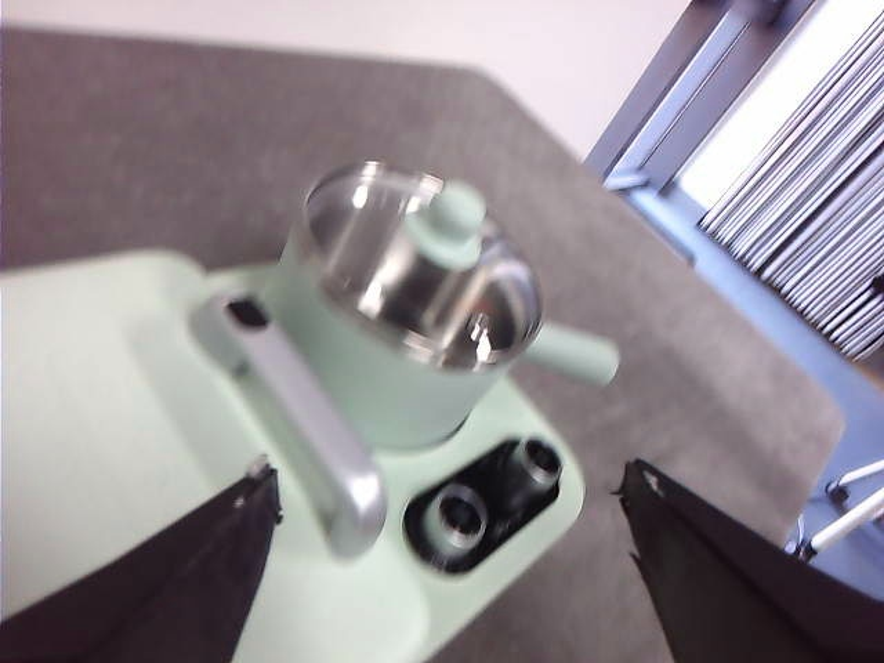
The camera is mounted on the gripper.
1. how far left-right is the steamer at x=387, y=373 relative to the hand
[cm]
4 to the left
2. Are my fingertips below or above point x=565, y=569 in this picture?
above
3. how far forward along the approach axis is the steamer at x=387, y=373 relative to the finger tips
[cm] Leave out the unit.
20
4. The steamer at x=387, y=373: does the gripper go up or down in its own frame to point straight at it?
down
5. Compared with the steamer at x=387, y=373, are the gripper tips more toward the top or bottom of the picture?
bottom
